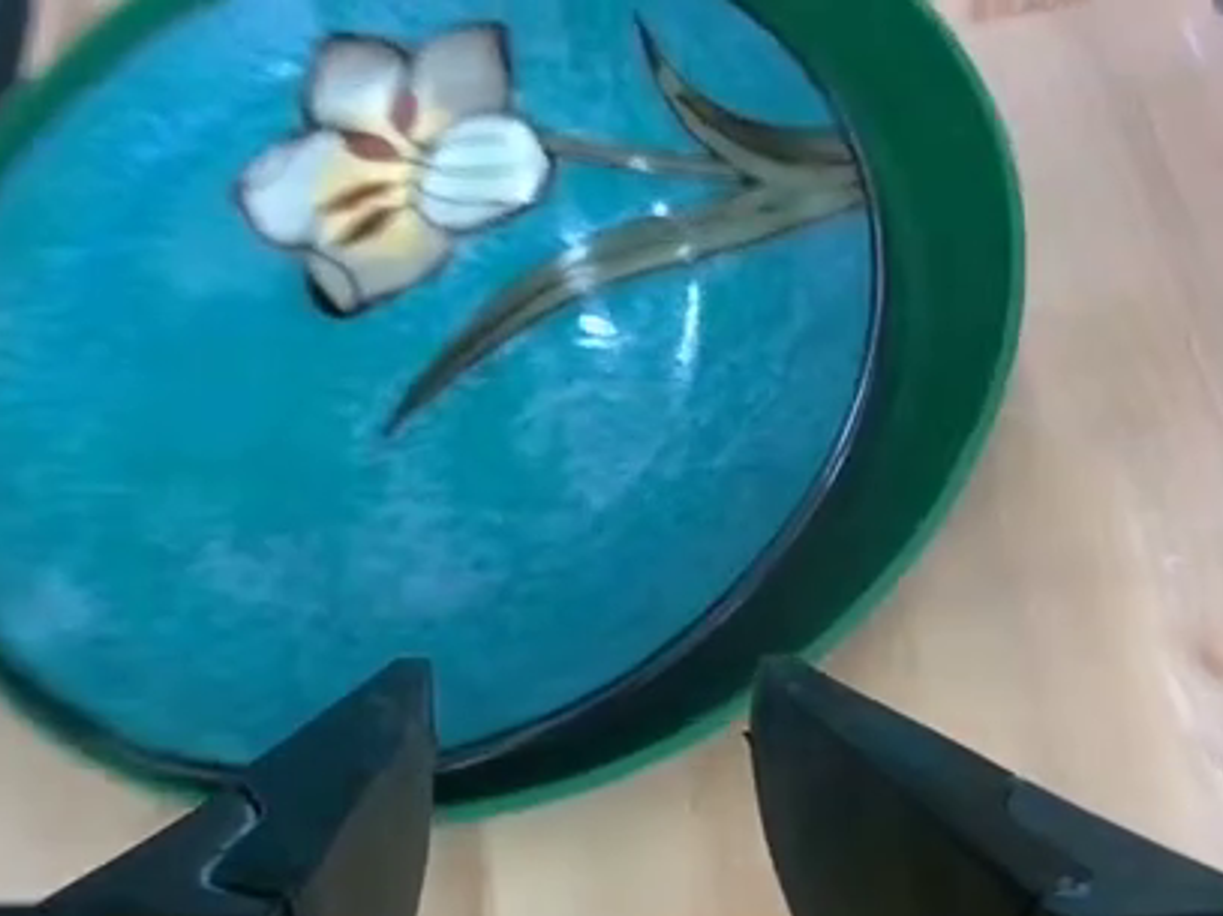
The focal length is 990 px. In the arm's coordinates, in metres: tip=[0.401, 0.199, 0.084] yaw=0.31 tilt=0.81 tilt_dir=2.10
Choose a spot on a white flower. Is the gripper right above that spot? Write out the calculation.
White flower: at (413, 163)
Spot straight below the gripper: (692, 816)
Offset right in the image: about -0.055 m
Offset up in the image: about 0.149 m
Image right, in the arm's axes = (cos(yaw), sin(yaw)) = (cos(0.31), sin(0.31)) = (0.952, 0.305)
Image up, in the arm's axes = (-sin(yaw), cos(yaw)) = (-0.305, 0.952)
Move = offset right * image right + offset up * image up = -0.055 * (0.952, 0.305) + 0.149 * (-0.305, 0.952) = (-0.098, 0.125) m
Goal = tip + move = (0.401, 0.199) + (-0.098, 0.125) = (0.303, 0.324) m
Distance to move = sqrt((-0.098)^2 + 0.125^2) = 0.159 m
Lined up (within 0.02 m)? 0.159 >= 0.02, so no
